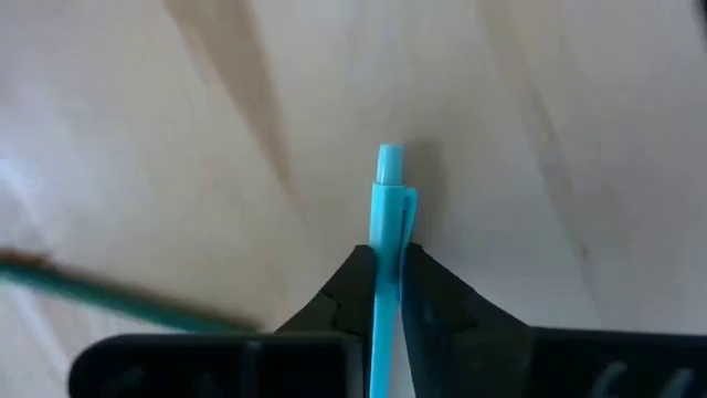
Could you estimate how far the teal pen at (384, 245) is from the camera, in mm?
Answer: Approx. 103 mm.
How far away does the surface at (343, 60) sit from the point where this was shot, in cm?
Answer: Approx. 10.0 cm.
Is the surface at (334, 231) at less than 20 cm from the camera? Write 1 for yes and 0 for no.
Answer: 1
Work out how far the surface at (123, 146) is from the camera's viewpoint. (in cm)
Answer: Approx. 11.1 cm.
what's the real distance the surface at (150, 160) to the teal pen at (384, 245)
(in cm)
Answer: Approx. 7.7 cm.
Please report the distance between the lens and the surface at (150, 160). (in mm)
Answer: Approx. 111 mm.
